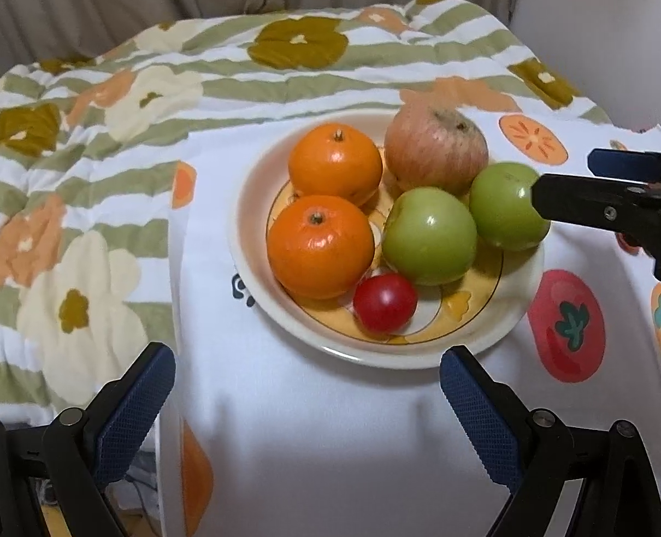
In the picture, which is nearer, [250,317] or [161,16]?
[250,317]

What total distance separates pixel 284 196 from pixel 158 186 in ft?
1.316

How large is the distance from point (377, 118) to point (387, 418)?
0.215 m

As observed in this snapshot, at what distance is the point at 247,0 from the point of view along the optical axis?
80.8 cm

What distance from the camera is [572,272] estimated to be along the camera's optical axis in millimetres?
211

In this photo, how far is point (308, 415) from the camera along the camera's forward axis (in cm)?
16.7

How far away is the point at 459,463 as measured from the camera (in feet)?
0.496

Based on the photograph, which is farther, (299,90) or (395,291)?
(299,90)

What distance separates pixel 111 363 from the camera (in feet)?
1.281

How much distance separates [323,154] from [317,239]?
0.198 ft

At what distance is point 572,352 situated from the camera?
179 millimetres

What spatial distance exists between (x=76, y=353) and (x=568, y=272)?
58.5cm

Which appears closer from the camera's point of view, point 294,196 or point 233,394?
point 233,394

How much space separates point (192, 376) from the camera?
17.2cm

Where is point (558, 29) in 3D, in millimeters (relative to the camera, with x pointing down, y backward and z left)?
(-857, -785, -865)

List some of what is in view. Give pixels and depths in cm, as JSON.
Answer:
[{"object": "cream plate", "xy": [251, 258], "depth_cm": 18.3}, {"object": "cherry tomato", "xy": [385, 301], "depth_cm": 16.6}]

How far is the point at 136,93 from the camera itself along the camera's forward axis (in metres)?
0.642

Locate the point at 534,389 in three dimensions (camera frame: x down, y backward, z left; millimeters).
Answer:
(75, -169, -126)
